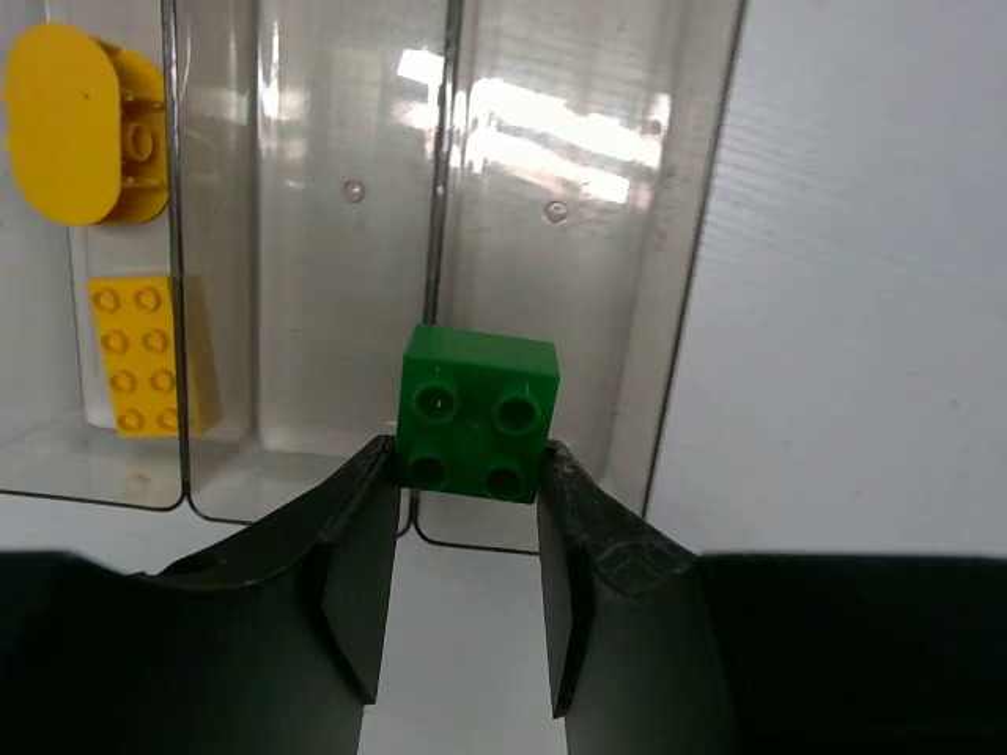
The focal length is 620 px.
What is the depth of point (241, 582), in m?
0.064
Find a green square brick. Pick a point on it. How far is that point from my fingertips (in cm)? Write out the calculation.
Where the fingertips would meet: pixel (469, 453), depth: about 14.9 cm
Green square brick: pixel (477, 400), depth: about 13.7 cm
Forward = object depth - fingertip depth = 13.7 - 14.9 = -1.2 cm
Right of the fingertips: about 0.2 cm
Down from the fingertips: about -1.3 cm
Total distance = sqrt(forward^2 + right^2 + down^2) = sqrt((-1.2)^2 + 0.2^2 + (-1.3)^2) = 1.8 cm
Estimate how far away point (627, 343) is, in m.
0.254
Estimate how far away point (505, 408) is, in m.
0.137
